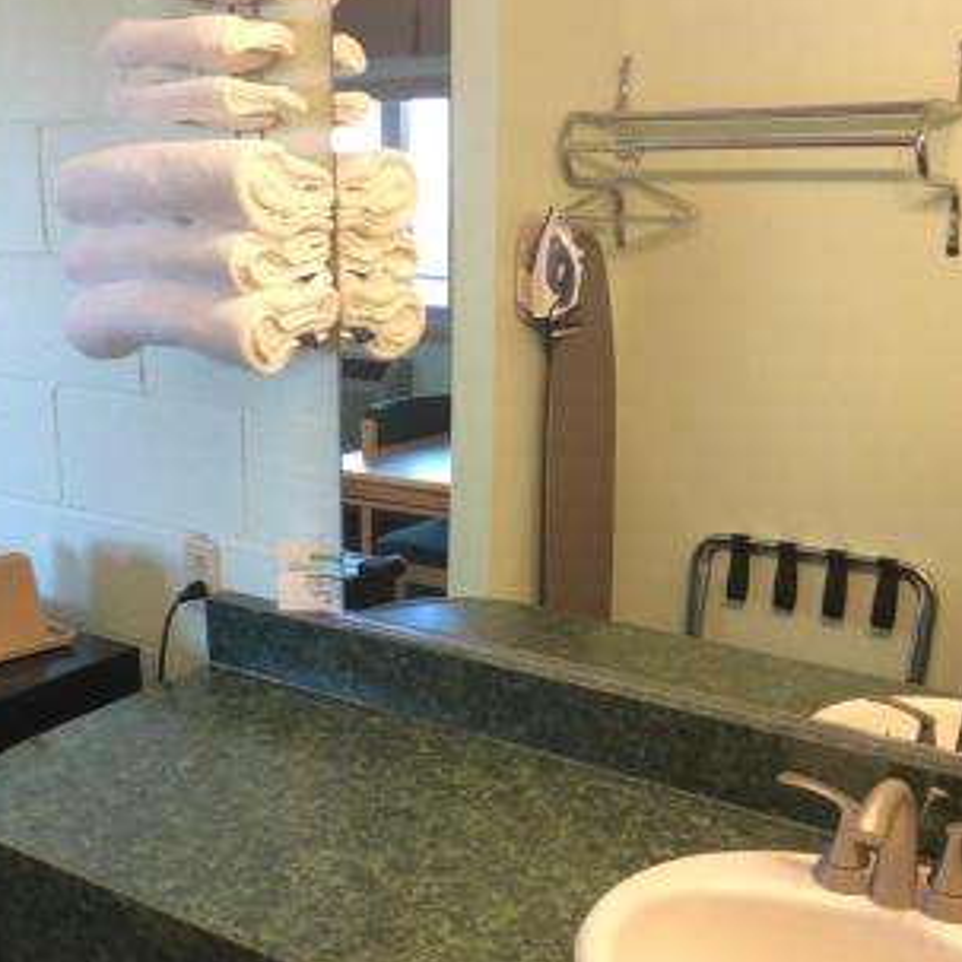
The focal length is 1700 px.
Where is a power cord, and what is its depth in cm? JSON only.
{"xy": [169, 617], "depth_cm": 219.8}
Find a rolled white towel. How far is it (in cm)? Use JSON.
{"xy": [198, 185], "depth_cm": 185.8}
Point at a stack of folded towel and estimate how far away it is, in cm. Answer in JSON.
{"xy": [201, 195], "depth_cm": 186.3}
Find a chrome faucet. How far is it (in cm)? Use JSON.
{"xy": [893, 852], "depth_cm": 153.7}
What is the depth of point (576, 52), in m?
1.767
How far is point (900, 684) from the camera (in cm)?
171.4
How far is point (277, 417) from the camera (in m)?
2.053
